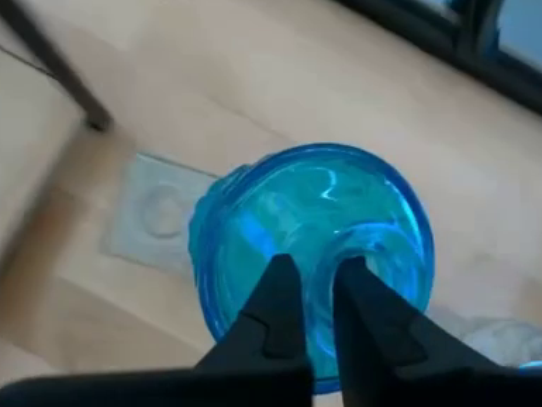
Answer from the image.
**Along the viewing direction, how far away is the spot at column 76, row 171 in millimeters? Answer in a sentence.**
From the lens, the spot at column 76, row 171 is about 287 millimetres away.

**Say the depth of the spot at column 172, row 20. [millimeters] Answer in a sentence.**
The spot at column 172, row 20 has a depth from the camera of 308 millimetres.

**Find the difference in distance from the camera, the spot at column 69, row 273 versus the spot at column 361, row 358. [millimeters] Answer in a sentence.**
The spot at column 69, row 273 is more remote from the camera than the spot at column 361, row 358 by 203 millimetres.

